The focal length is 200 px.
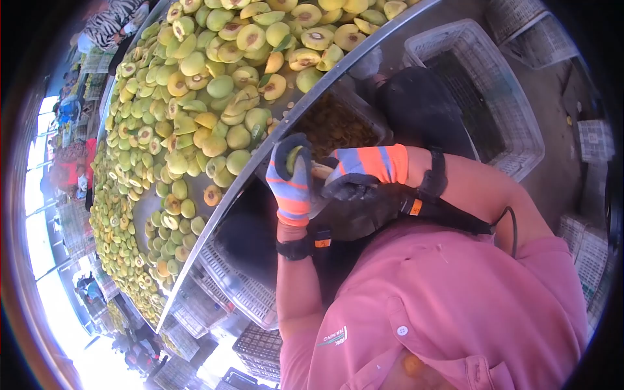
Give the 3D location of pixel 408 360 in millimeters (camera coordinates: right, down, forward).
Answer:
(87, 146, 133)

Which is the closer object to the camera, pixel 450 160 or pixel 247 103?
pixel 450 160

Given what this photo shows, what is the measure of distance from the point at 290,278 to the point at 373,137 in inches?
22.64

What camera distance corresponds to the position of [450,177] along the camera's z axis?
0.235 meters

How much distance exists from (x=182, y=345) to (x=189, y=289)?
1.326m

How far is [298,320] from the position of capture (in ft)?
1.047

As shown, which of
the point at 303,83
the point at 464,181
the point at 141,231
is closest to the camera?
the point at 464,181

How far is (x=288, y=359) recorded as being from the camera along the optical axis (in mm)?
246

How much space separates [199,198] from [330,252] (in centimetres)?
42.0

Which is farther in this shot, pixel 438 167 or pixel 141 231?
pixel 141 231

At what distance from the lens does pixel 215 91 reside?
1.080 ft

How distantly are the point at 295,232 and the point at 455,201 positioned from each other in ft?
0.865

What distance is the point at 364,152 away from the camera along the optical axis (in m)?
0.269

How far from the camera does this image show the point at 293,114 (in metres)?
0.324

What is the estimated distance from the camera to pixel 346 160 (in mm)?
276

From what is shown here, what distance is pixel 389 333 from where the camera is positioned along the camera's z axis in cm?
17.4

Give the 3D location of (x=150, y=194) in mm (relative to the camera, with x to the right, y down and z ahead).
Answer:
(-629, -45, 564)

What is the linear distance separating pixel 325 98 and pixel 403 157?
51.4 centimetres

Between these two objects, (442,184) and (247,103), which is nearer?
(442,184)

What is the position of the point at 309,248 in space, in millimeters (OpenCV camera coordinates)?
(-14, 75, 350)

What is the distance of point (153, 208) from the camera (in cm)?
57.8

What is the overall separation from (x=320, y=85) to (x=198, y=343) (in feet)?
9.167

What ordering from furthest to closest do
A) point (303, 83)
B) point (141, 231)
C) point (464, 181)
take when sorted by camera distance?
point (141, 231) > point (303, 83) > point (464, 181)
